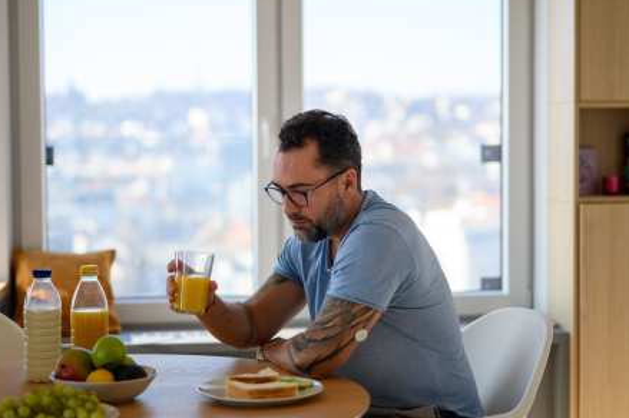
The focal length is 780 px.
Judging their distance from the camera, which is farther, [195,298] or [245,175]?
[245,175]

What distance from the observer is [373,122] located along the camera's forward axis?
3.26m

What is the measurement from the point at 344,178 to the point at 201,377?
631 millimetres

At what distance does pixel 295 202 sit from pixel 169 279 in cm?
38

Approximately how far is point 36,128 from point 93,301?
149 centimetres

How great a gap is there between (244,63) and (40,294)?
170 centimetres

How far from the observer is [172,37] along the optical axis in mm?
3153

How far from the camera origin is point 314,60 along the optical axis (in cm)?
322

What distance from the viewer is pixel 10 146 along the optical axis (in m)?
3.04

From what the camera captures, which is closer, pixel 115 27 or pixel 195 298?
pixel 195 298

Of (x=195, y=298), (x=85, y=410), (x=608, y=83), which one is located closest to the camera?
(x=85, y=410)

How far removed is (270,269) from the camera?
320cm

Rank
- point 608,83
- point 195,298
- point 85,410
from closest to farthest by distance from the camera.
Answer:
point 85,410 → point 195,298 → point 608,83

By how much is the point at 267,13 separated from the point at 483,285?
1455 mm

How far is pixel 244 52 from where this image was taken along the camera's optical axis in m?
3.19

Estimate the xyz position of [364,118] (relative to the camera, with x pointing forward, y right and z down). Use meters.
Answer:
(3.26, 0.21, -0.38)

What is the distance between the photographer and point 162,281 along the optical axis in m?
3.20

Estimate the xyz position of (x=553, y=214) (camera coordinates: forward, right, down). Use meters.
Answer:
(3.10, 0.94, 0.02)

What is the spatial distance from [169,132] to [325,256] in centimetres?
128

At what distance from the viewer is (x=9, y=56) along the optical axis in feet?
9.95

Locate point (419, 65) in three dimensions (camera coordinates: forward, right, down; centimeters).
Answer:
(328, 44, -60)

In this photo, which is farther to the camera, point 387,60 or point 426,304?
point 387,60

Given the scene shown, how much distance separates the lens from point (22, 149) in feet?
10.0
